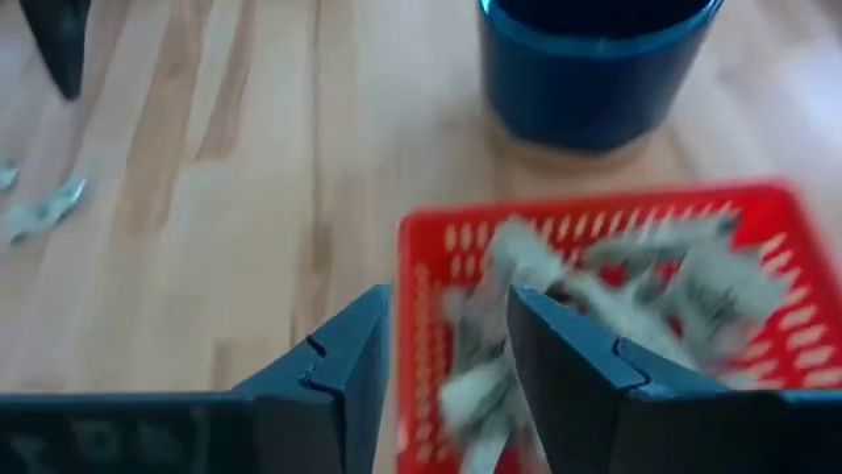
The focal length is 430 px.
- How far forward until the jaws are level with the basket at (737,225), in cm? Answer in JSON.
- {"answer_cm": 6.5}
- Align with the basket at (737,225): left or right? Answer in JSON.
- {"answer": "right"}
